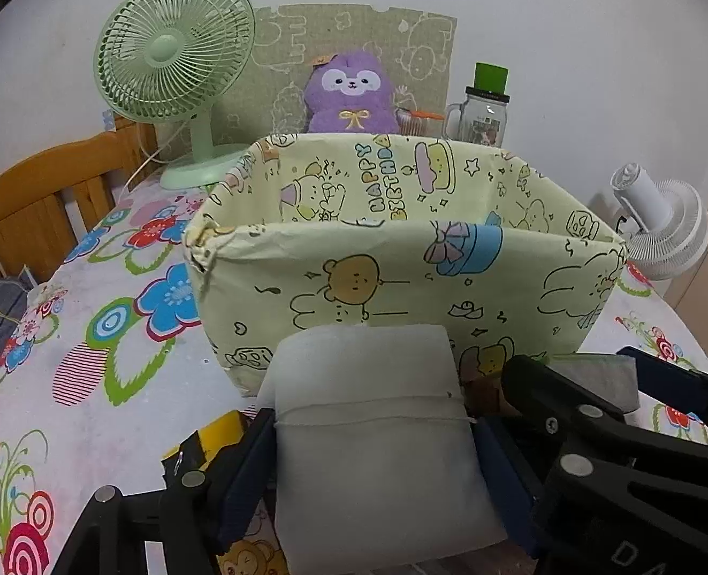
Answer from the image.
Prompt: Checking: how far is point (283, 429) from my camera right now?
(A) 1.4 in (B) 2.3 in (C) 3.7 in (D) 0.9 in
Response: C

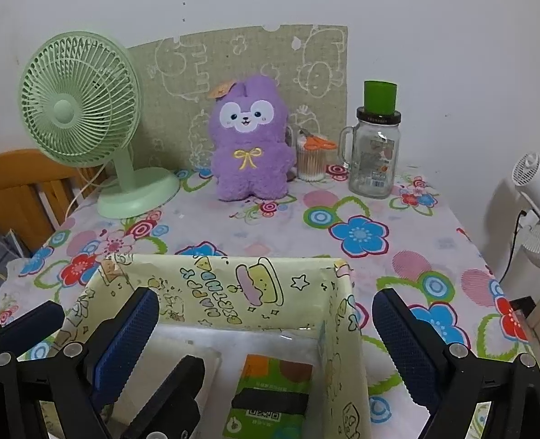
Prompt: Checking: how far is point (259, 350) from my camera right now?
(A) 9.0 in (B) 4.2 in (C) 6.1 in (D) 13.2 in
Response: A

